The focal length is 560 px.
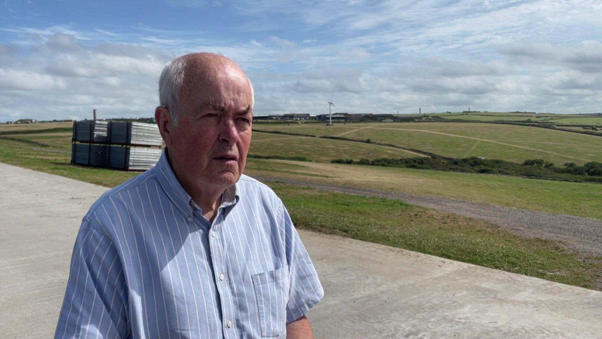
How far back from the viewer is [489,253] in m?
7.39

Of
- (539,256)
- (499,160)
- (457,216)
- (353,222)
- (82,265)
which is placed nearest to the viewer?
(82,265)

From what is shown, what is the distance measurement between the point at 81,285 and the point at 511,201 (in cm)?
2057

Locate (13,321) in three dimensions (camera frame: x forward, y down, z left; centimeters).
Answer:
(455, 124, 234)

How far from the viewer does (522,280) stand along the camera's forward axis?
5750 millimetres

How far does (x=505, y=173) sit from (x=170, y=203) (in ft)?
144

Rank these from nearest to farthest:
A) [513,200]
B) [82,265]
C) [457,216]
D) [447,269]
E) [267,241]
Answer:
[82,265] → [267,241] → [447,269] → [457,216] → [513,200]

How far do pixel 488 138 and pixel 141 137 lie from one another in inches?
2497

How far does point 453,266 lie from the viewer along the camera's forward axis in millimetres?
6281

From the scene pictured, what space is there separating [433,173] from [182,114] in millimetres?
37991

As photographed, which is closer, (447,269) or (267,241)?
(267,241)

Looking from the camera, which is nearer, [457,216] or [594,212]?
[457,216]

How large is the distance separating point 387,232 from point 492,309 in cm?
379

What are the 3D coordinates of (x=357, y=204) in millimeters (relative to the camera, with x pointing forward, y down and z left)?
(13758, 869, -1395)

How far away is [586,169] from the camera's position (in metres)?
42.4

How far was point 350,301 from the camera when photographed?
5.09m

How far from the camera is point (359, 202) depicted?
14516 mm

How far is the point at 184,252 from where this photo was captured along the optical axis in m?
1.91

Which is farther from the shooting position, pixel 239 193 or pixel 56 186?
pixel 56 186

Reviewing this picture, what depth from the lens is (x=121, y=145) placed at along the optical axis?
24453 mm

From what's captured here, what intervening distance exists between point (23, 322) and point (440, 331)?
334cm

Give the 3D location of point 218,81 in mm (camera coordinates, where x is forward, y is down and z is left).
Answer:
(1958, -308, 291)

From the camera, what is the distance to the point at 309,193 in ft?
52.9
